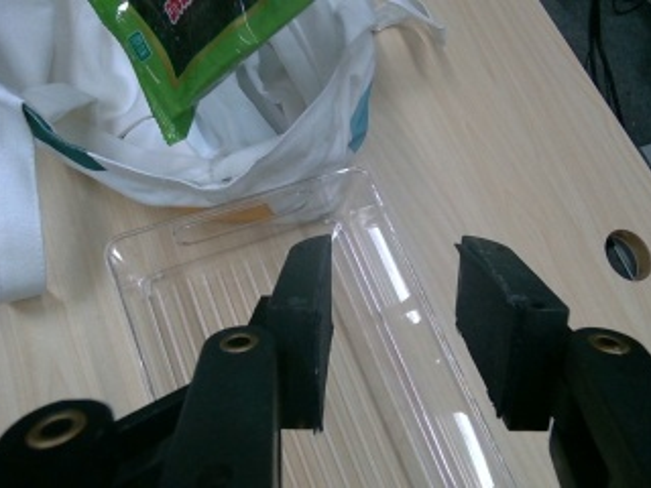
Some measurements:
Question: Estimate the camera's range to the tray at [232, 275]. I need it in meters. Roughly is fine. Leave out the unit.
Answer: 0.32

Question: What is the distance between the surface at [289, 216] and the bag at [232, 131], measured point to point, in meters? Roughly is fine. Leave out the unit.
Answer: 0.08

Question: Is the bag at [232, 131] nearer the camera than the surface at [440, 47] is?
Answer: yes

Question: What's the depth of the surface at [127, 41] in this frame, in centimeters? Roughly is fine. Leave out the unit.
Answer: 21

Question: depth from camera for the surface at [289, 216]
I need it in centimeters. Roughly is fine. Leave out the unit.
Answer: 33

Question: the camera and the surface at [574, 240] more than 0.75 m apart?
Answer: no

